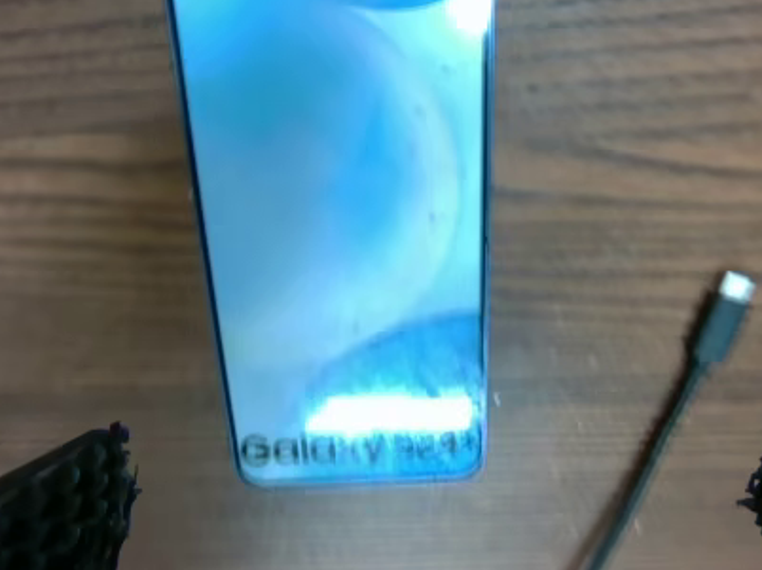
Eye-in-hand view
- How far past the fingertips, in the pointing direction, is the phone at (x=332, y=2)? Use cm. Tell me briefly.
- 8.1 centimeters ahead.
- Does the phone appear on the left or right relative to the tool tip? Tell me briefly.
- Left, as far as I can tell.
